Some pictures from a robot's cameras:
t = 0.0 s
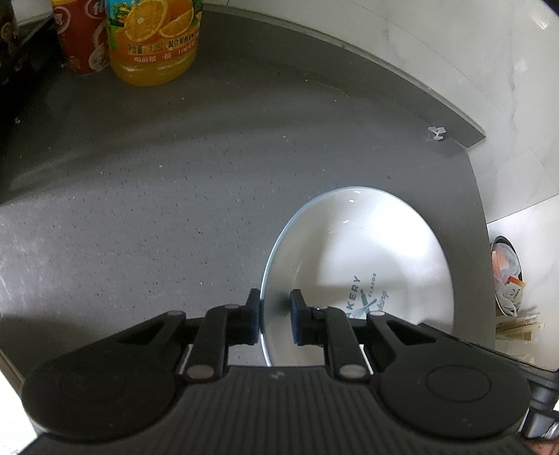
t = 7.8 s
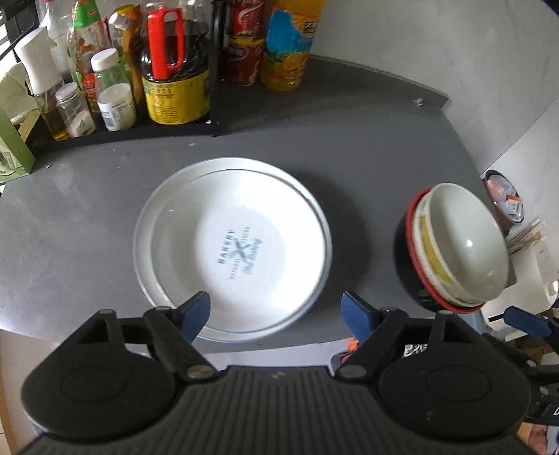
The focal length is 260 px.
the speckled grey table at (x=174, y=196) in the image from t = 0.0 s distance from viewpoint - 0.174 meters
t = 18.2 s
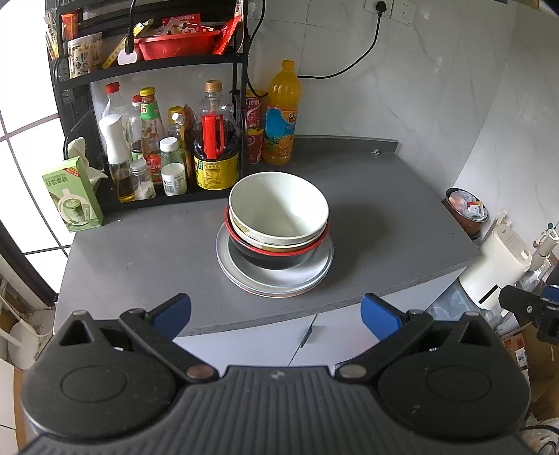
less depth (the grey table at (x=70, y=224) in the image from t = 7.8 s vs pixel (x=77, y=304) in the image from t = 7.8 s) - pixel (x=77, y=304) in the image from t = 7.8 s
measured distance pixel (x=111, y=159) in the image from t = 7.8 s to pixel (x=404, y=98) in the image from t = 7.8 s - 0.668 meters
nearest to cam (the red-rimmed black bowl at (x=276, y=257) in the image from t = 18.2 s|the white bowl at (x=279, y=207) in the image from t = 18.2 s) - the red-rimmed black bowl
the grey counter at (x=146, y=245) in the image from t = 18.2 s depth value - 0.483 meters
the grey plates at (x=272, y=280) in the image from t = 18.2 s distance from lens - 0.409 meters
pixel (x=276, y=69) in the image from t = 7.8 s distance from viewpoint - 0.404 meters
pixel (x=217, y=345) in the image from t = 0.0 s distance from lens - 0.071 meters
